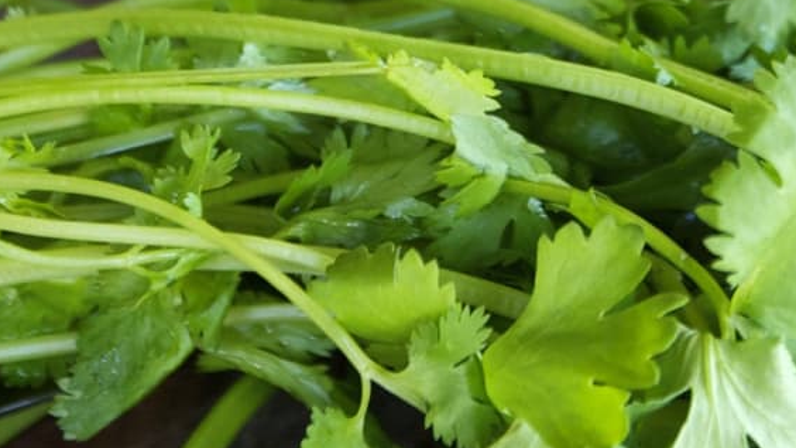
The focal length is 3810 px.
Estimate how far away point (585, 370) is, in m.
0.369
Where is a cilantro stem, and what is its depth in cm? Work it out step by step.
Position in the image: (459, 3)
Opposite edges: (122, 3), (757, 98)
Span in pixels = √((757 − 122)² + (98 − 3)²) = 642 px
Physical span ≈ 6.7 cm
Depth = focal length × physical span ÷ span in pixels = 3810 × 6.7 ÷ 642 = 39.8 cm
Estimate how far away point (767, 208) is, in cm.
36.7
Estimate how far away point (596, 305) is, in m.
0.372
